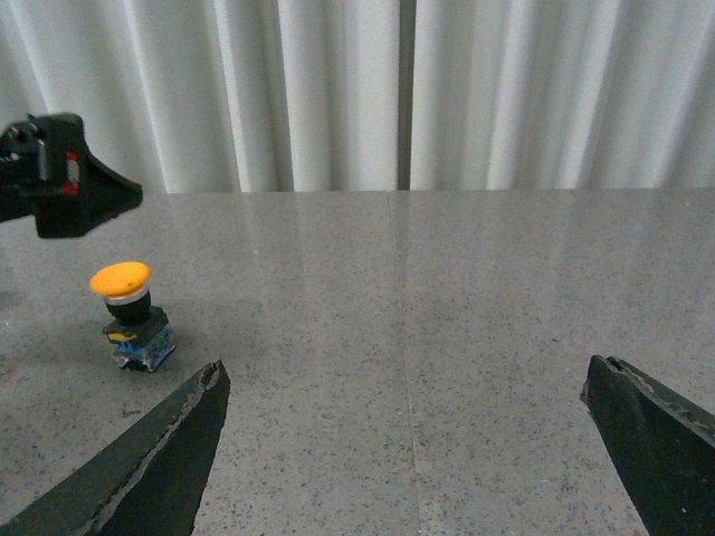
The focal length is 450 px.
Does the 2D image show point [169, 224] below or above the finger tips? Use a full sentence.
Point [169, 224] appears above the finger tips in the 2D image.
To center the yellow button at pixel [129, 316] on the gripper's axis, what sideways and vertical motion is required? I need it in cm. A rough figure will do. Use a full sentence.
The in-plane displacement from the gripper axis to the yellow button at pixel [129, 316] amounts to 17 centimetres to the left and 11 centimetres down.
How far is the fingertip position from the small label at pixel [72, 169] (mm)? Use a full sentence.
The Euclidean distance from the gripper fingertips to the small label at pixel [72, 169] is 245 millimetres.
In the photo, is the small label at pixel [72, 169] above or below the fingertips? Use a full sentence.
In the photo, the small label at pixel [72, 169] is above the fingertips.
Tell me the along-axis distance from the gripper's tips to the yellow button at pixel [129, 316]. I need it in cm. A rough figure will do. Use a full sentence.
The remaining forward travel before the fingers are even with the yellow button at pixel [129, 316] is 18 centimetres.
